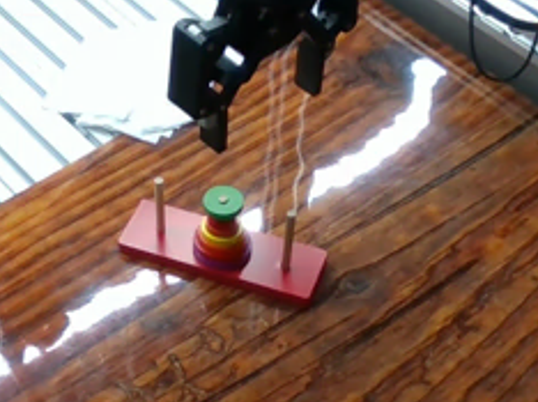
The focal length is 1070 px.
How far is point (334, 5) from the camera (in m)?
0.736
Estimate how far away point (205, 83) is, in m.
0.660
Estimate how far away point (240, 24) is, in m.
0.649
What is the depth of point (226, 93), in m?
0.680
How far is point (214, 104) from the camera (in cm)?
68.0
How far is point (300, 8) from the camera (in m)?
0.668
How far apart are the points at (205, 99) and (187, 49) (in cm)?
3.7
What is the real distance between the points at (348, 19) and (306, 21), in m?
0.054
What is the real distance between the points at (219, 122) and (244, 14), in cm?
7.9
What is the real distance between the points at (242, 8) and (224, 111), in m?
0.074
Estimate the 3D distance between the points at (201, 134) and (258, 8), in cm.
9.8
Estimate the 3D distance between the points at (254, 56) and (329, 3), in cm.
9.7
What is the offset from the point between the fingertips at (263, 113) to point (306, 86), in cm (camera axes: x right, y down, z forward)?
3.2, -2.3, 1.6
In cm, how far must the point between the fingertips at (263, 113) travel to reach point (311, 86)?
4.3
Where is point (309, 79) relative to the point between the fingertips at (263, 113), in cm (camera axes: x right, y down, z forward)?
3.3, -2.6, 0.9
